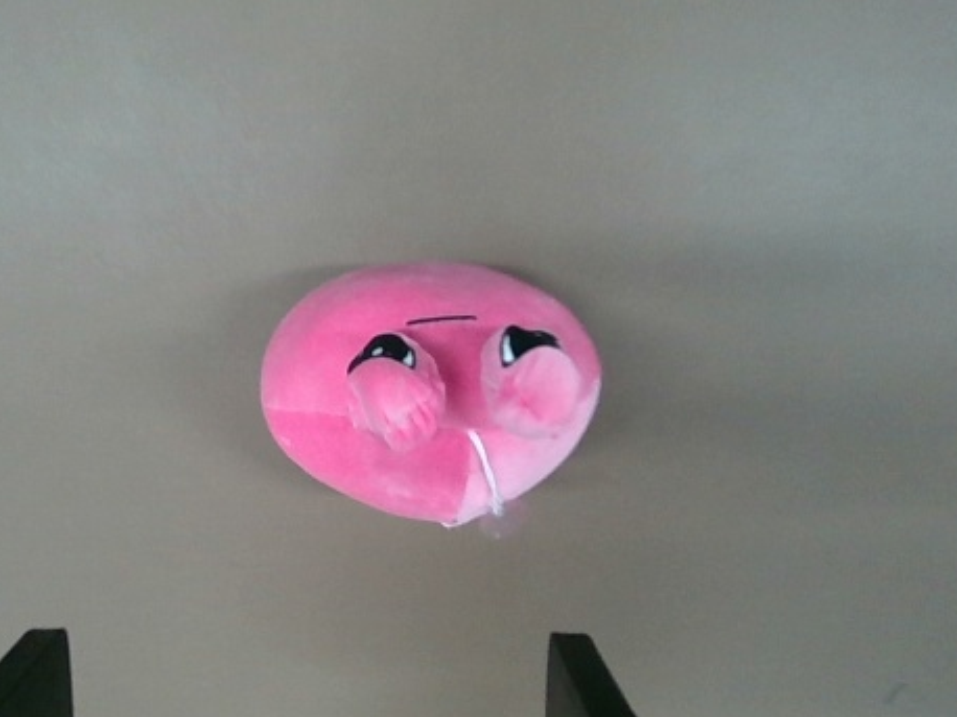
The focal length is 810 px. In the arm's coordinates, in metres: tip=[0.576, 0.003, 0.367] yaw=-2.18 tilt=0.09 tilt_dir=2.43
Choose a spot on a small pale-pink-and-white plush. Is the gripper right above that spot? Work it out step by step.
Small pale-pink-and-white plush: pixel (429, 387)
Going straight down, the gripper lands at: (343, 411)
Offset right in the picture ≈ 0.040 m
Offset up in the picture ≈ 0.020 m
Picture right, in the arm's axes = (cos(yaw), sin(yaw)) = (cos(-2.18), sin(-2.18)) = (-0.572, -0.820)
Picture up, in the arm's axes = (-sin(yaw), cos(yaw)) = (0.820, -0.572)
Move = offset right · picture right + offset up · picture up = 0.040 · (-0.572, -0.820) + 0.020 · (0.820, -0.572) = (-0.006, -0.044) m
Goal = tip + move = (0.576, 0.003) + (-0.006, -0.044) = (0.570, -0.041) m
Length of the move = √((-0.006)² + (-0.044)²) = 0.044 m
Lined up (within 0.02 m)? 0.044 ≥ 0.02, so no
